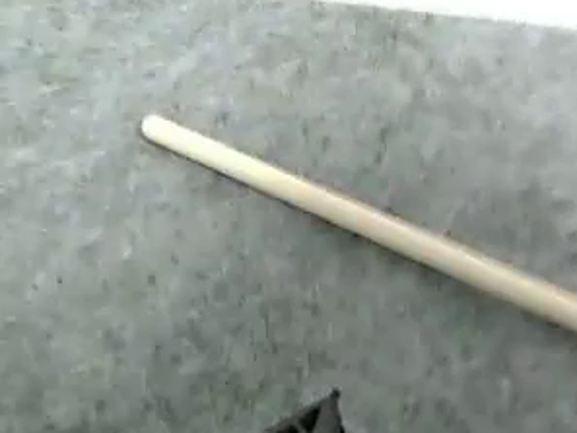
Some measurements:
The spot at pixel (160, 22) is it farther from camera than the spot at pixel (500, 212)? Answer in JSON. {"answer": true}
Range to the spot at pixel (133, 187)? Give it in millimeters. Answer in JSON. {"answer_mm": 192}
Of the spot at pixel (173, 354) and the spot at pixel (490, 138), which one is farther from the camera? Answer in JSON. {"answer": "spot at pixel (490, 138)"}
